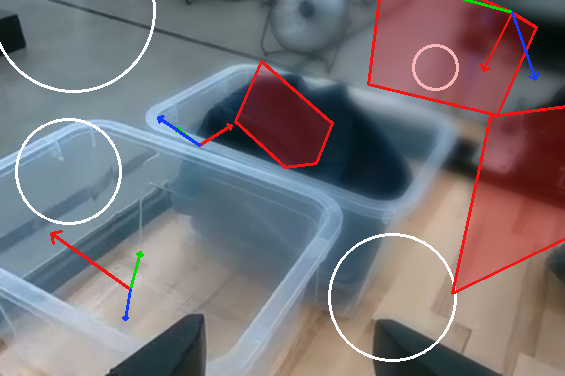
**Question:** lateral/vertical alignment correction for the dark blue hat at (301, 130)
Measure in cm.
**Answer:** Right: 3.6cm, up: 1.5cm

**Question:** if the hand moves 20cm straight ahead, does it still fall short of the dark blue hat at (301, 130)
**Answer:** Yes

